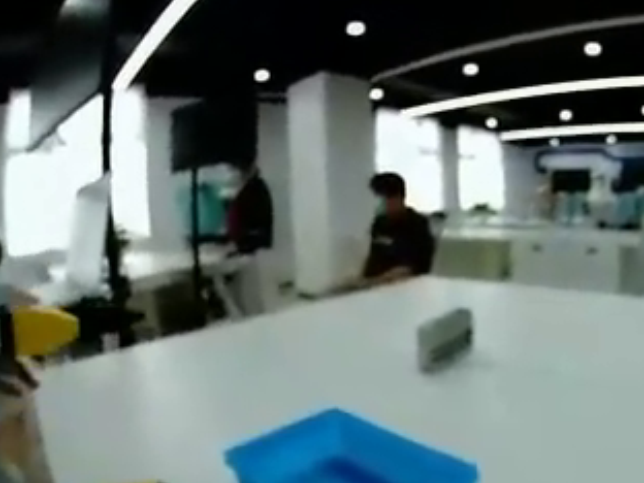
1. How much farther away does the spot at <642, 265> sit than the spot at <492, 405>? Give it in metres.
approx. 0.84 m
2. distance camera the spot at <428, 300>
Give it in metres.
approx. 1.04 m
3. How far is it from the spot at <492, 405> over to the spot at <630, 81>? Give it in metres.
approx. 4.82 m
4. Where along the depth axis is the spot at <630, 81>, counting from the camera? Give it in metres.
approx. 3.64 m
